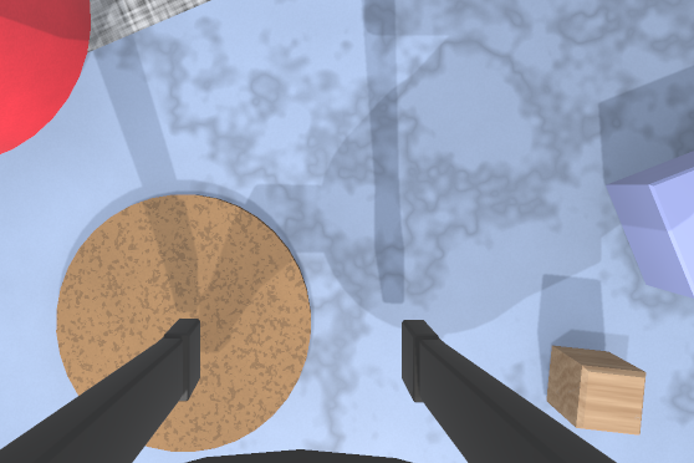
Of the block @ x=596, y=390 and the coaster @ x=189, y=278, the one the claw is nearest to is the coaster.
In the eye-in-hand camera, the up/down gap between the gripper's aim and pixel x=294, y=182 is 5.6 centimetres up.
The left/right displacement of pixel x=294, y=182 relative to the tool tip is 0.3 centimetres to the left.
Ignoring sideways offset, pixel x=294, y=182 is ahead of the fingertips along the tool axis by 1.8 centimetres.
